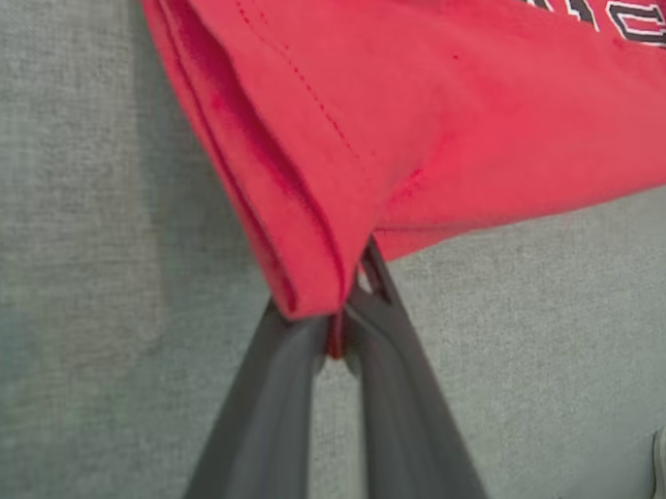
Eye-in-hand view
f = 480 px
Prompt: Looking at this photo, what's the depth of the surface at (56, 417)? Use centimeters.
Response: Around 10.3 cm.

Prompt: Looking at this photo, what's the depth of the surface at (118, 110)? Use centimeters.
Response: Around 10.7 cm.

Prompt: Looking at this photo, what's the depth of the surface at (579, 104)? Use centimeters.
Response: Around 19.0 cm.

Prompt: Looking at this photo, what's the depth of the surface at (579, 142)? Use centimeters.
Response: Around 18.6 cm.

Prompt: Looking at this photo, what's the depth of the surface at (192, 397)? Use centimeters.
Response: Around 12.0 cm.

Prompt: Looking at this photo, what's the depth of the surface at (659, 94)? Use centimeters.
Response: Around 23.2 cm.

